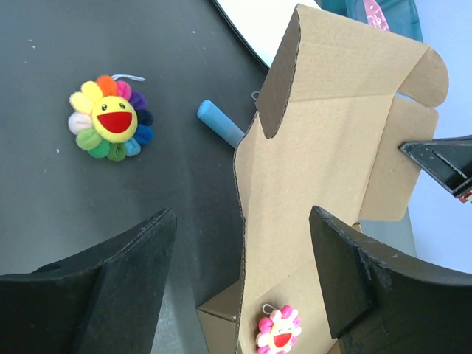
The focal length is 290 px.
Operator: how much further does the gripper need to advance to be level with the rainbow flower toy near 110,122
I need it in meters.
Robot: 0.108 m
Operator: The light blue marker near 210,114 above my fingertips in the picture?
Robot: yes
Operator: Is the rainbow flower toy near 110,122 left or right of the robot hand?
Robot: left
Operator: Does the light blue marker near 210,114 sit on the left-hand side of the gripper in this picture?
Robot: yes
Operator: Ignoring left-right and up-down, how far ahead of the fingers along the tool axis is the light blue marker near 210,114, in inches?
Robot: 6.9 in
